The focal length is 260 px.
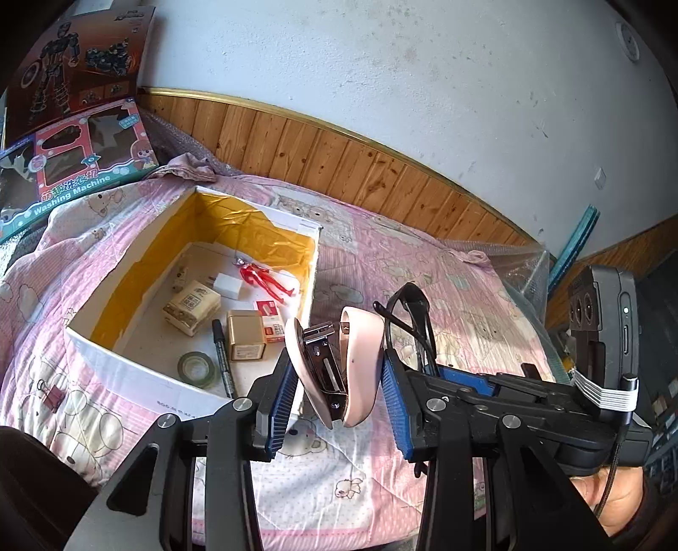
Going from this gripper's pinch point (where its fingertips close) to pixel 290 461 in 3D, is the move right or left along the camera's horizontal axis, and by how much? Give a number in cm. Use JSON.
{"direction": "left", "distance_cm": 5.6}

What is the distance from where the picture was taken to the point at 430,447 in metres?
0.060

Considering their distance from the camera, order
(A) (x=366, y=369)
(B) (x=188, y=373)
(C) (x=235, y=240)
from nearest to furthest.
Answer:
(A) (x=366, y=369)
(B) (x=188, y=373)
(C) (x=235, y=240)

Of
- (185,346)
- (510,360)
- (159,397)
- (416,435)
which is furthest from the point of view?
(510,360)

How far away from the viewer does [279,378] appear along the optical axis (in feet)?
0.297

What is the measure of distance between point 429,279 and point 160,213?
634 mm

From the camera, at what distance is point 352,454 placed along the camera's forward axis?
0.280 metres

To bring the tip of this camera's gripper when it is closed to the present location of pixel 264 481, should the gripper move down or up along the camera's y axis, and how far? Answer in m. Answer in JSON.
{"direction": "down", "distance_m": 0.177}

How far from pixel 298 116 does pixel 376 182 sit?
31.1cm

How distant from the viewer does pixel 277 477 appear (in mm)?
226

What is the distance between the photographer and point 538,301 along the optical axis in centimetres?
93.2

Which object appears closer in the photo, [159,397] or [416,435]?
[416,435]

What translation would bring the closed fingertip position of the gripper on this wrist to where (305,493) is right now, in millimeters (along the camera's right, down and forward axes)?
(-38, 196, 93)

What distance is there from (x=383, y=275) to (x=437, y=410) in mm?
539

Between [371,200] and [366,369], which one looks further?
[371,200]

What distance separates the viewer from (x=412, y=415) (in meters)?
0.071

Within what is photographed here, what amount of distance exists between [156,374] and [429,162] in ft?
2.715

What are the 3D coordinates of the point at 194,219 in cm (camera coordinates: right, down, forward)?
(-25.0, -11.8, 39.0)

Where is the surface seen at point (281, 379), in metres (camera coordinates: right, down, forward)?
(-0.021, 0.034, 0.090)

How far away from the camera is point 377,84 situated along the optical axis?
1.783ft

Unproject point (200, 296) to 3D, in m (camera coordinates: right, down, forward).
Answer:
(-0.195, 0.013, 0.331)

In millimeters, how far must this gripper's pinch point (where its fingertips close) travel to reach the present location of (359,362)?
25

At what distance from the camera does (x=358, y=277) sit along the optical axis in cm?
55.9

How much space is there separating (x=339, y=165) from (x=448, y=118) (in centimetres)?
36.7

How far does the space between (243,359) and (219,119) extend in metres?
0.662

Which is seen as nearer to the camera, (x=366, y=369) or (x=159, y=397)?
(x=366, y=369)

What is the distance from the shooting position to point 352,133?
644mm
